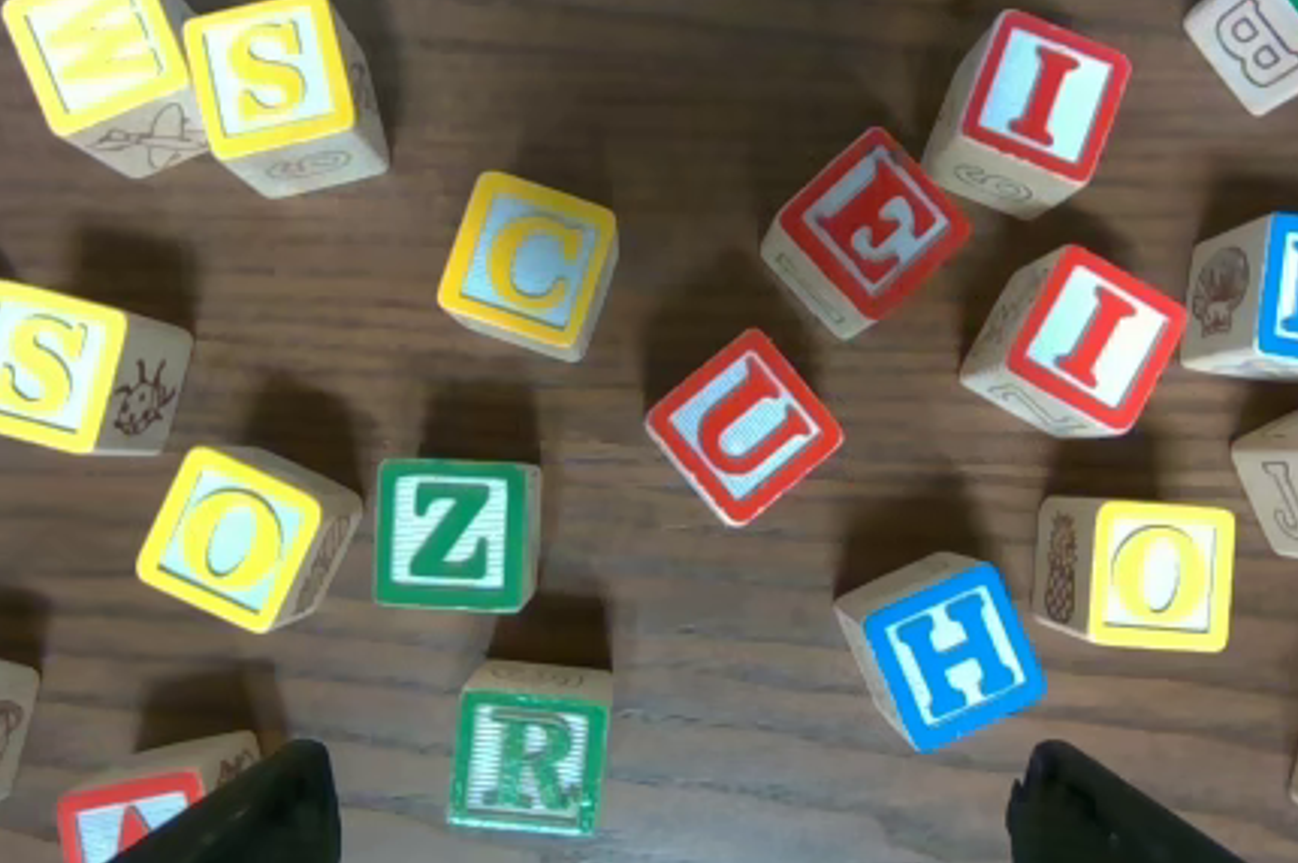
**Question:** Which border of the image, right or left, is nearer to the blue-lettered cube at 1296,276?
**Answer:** right

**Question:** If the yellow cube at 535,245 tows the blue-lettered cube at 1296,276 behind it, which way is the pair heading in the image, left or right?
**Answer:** left

